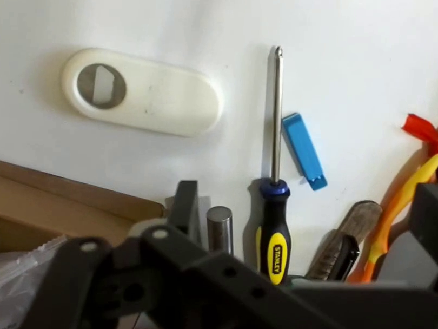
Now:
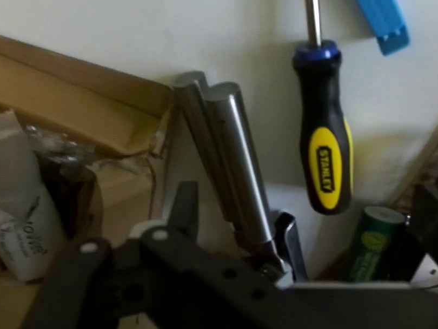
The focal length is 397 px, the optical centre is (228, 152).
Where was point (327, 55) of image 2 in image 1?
[283, 191]
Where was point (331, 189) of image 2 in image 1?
[279, 271]
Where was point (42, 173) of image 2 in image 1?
hidden
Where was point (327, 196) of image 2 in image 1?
[276, 276]
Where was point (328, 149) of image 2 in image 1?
[280, 246]
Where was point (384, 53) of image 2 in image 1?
[313, 189]
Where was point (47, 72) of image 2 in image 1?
[60, 195]
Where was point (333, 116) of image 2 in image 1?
[282, 225]
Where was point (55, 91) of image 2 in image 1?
[74, 212]
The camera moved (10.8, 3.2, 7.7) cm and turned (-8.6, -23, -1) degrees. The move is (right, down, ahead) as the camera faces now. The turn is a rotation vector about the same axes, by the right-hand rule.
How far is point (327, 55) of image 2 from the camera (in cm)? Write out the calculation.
Same point in image 1: (283, 191)
Lens distortion: small
Corrected for the turn = (283, 191) rotated by (8.6, 23, 1) degrees = (465, 134)
Shift in x = 465 − 327 = 138 px
Pixels from centre = 465 − 228 = 237 px
Depth = (focal length × move right − pixels from centre × move ahead) / shift = (397 × 10.8 − 237 × 7.7) / 138 = (4287.6 − 1824.9) / 138 = 2462.7 / 138 = 17.8 cm
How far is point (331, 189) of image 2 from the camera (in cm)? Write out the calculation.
Same point in image 1: (279, 271)
Lens distortion: small
Corrected for the turn = (279, 271) rotated by (8.6, 23, 1) degrees = (453, 222)
Shift in x = 453 − 331 = 122 px
Pixels from centre = 453 − 228 = 225 px
Depth = (focal length × move right − pixels from centre × move ahead) / shift = (397 × 10.8 − 225 × 7.7) / 122 = (4287.6 − 1732.5) / 122 = 2555.1 / 122 = 20.9 cm
